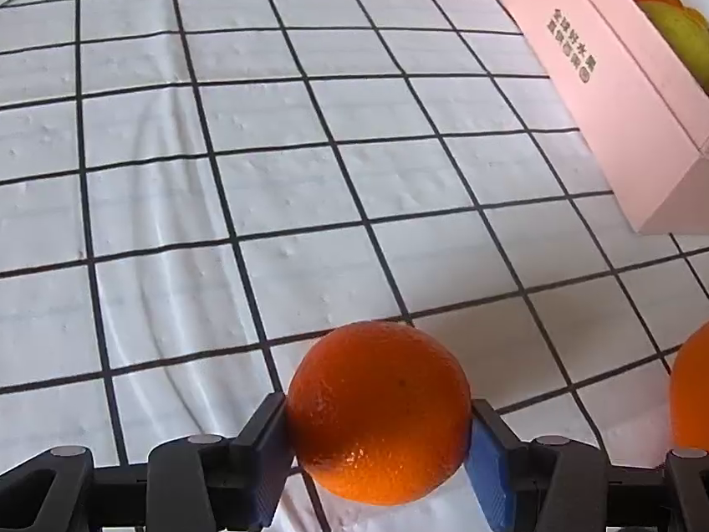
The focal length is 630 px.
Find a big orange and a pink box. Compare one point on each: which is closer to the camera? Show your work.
Big orange: pixel (378, 398), depth ≈ 12.5 cm
Pink box: pixel (689, 171), depth ≈ 22.5 cm
Comparison: 12.5 < 22.5
Answer: big orange
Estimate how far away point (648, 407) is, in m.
0.20
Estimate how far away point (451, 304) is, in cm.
21.0
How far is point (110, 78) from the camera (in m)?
0.23
